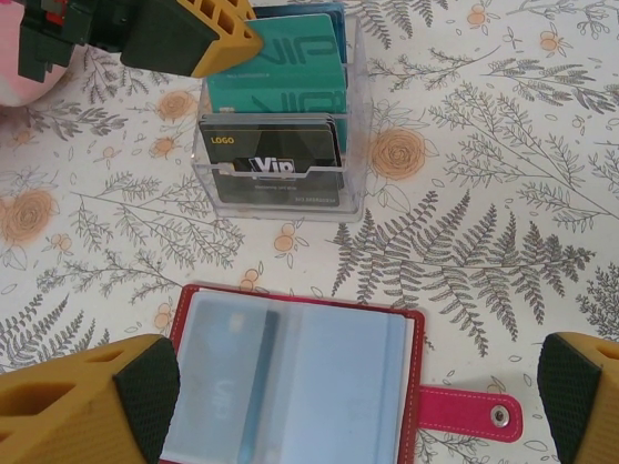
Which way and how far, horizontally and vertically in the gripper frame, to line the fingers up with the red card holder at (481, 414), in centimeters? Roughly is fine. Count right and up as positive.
+6, -13
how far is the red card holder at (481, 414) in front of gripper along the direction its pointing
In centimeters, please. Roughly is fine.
8
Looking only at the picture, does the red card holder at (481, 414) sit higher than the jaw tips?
no
